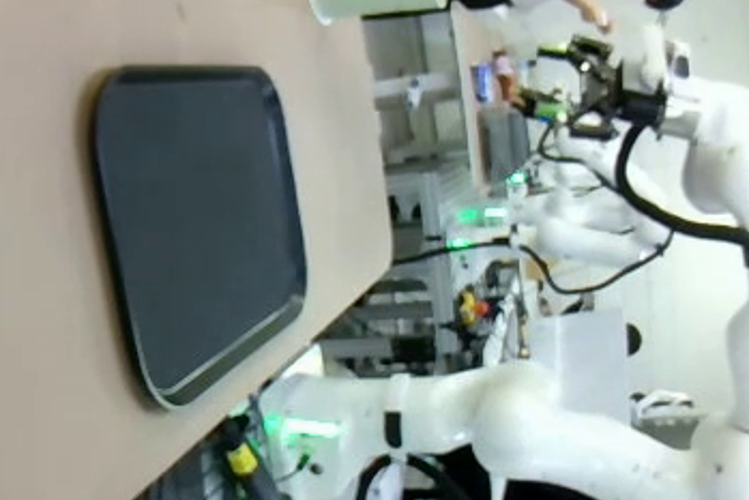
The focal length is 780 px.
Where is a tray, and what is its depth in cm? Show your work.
Position in the image: (198, 224)
Opposite edges: (174, 67), (227, 372)
Size in pixels = √((227 − 174)² + (372 − 67)²) = 310 px
Real size ≈ 26.3 cm
Distance from the camera = focal length × real size / size in pixels = 780 × 26.3 / 310 = 66.2 cm
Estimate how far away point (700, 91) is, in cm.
87.5
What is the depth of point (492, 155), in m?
2.40
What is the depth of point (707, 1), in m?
4.17
